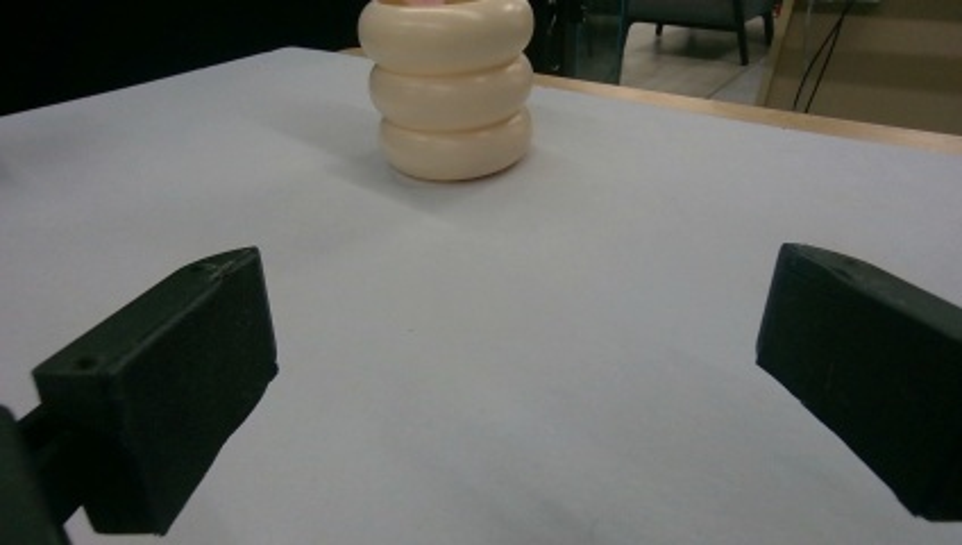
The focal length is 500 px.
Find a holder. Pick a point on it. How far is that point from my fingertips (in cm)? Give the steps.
Where the fingertips would meet: pixel (519, 301), depth ≈ 11.2 cm
Holder: pixel (452, 89), depth ≈ 27.5 cm
Ahead = object depth - fingertip depth = 27.5 - 11.2 = 16.3 cm
Right of the fingertips ≈ -2.4 cm
Down from the fingertips ≈ -10.8 cm
Distance = √(ahead² + right² + down²) = √(16.3² + (-2.4)² + (-10.8)²) = 19.7 cm
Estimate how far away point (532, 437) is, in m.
0.160
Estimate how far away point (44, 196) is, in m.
0.328
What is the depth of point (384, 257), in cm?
24.9
